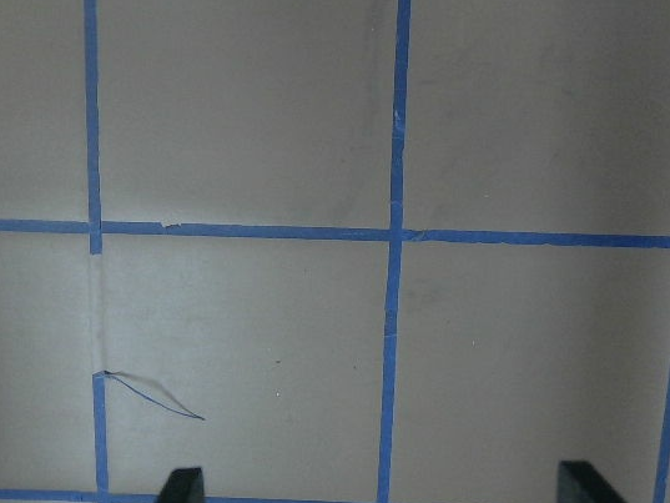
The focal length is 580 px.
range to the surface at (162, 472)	50.3 centimeters
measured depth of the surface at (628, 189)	46.5 centimeters
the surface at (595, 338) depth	48.1 centimeters
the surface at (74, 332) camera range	48.9 centimeters
